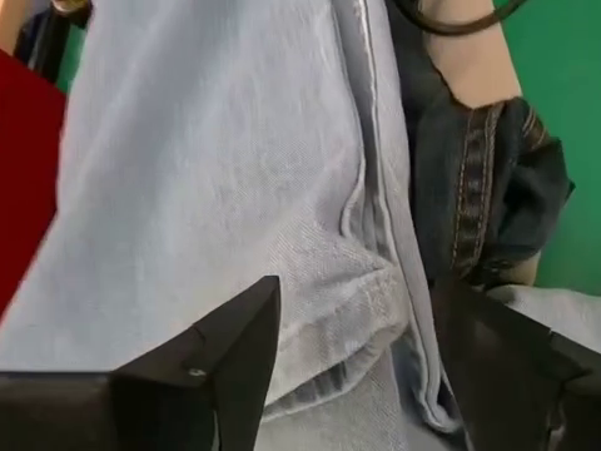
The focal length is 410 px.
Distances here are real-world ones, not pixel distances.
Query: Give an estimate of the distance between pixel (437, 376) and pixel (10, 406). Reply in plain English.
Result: 14.1 centimeters or so.
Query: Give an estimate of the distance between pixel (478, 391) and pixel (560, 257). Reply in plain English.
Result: 13.6 centimeters or so.
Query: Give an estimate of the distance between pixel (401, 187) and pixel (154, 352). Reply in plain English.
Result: 10.7 centimeters or so.
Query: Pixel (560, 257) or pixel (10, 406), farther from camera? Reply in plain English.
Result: It would be pixel (560, 257).
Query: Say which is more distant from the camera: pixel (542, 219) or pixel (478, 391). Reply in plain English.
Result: It would be pixel (542, 219).
